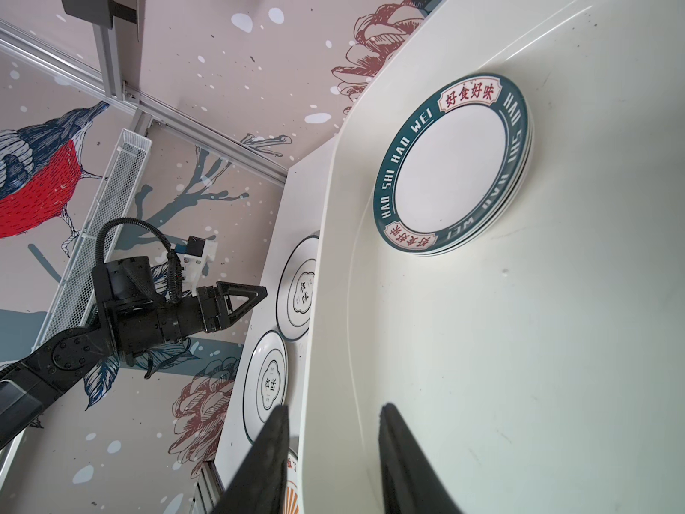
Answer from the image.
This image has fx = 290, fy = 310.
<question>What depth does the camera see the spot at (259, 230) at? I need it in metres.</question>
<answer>Approximately 0.81 metres</answer>
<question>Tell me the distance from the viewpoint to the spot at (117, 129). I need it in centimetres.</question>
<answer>Approximately 63 centimetres</answer>
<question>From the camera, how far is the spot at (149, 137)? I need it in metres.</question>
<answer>Approximately 0.67 metres</answer>
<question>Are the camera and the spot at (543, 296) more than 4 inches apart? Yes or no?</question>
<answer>Yes</answer>
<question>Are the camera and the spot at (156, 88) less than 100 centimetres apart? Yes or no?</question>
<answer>Yes</answer>
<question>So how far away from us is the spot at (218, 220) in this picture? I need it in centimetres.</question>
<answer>Approximately 75 centimetres</answer>
